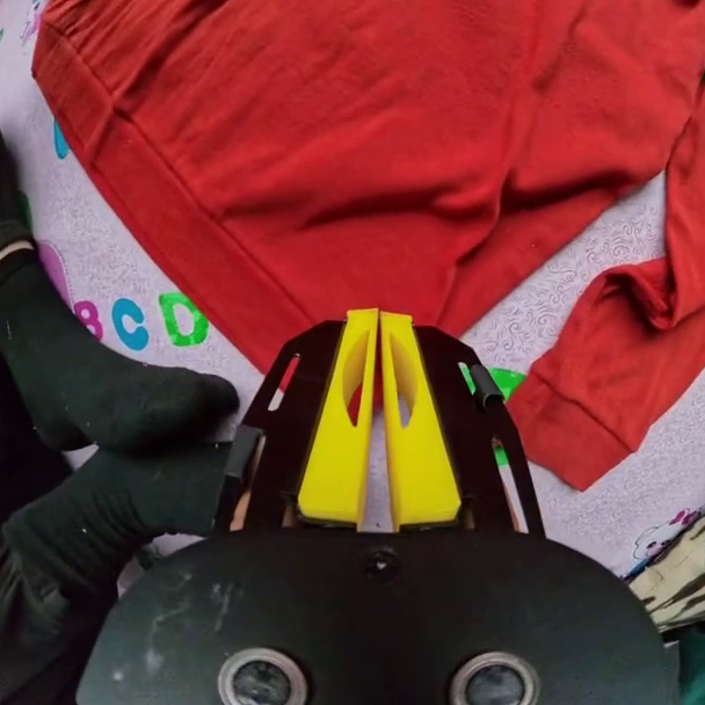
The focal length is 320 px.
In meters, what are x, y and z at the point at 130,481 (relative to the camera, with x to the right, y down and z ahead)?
(-0.146, 0.088, 0.181)

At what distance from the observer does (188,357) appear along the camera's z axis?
0.687 feet

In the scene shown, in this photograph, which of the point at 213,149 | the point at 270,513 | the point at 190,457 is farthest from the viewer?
the point at 190,457

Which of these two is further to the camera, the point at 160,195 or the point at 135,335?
the point at 135,335

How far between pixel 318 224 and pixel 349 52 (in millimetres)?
94

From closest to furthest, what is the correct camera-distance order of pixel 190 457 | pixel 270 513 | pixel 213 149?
pixel 270 513 < pixel 213 149 < pixel 190 457

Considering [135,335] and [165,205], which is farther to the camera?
[135,335]

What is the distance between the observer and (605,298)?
148mm

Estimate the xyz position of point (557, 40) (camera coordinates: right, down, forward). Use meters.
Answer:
(0.104, -0.159, 0.095)

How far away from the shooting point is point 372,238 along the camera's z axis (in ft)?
0.518

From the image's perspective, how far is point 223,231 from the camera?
0.555 feet

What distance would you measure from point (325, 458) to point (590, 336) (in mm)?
168

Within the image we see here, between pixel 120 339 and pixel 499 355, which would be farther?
pixel 120 339

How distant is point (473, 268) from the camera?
0.155 m

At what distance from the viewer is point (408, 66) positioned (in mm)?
119

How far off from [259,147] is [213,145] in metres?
0.030

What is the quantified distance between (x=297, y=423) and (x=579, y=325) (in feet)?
0.521

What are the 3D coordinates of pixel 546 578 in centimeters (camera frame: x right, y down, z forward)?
(3.2, 4.0, 4.3)

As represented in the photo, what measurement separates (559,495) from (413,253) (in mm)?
214

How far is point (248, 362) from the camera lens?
0.662 ft

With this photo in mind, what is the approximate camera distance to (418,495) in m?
0.065

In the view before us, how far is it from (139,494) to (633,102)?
37.6cm

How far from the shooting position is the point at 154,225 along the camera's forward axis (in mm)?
175
